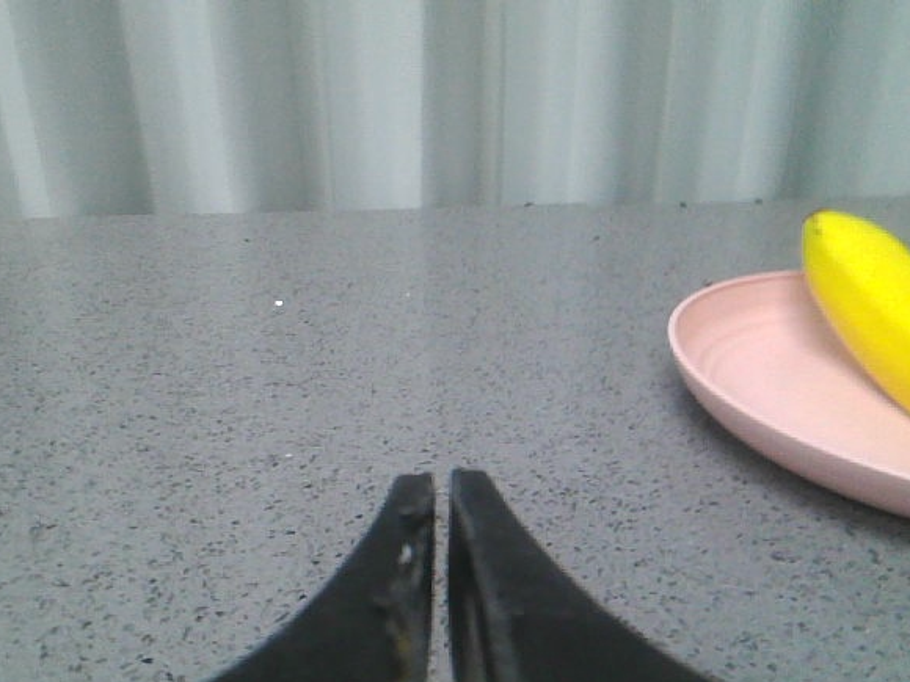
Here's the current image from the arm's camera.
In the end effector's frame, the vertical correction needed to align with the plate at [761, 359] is 5.7 cm down.
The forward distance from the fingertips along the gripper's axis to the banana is 20.1 cm.
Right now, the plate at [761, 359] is 27.6 cm from the gripper tips.
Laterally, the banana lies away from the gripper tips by 17.8 cm right.
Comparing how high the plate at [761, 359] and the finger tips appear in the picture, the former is higher.
